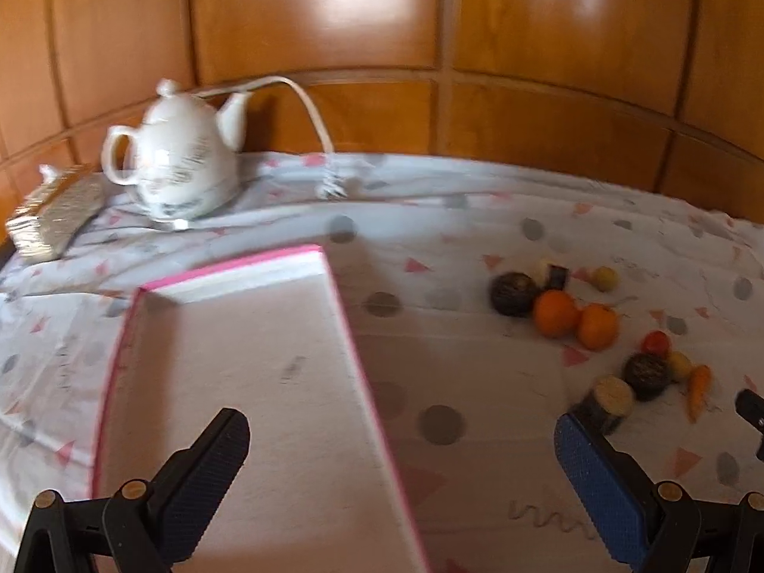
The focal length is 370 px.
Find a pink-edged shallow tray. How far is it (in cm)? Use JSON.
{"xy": [309, 556], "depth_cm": 15.6}
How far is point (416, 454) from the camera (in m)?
0.21
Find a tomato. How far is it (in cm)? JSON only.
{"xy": [657, 344], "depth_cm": 25.8}
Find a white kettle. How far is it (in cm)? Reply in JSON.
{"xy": [183, 163], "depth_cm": 36.3}
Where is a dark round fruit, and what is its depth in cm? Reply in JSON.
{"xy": [515, 293], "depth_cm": 29.6}
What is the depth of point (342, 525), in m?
0.17
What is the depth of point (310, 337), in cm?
27.3
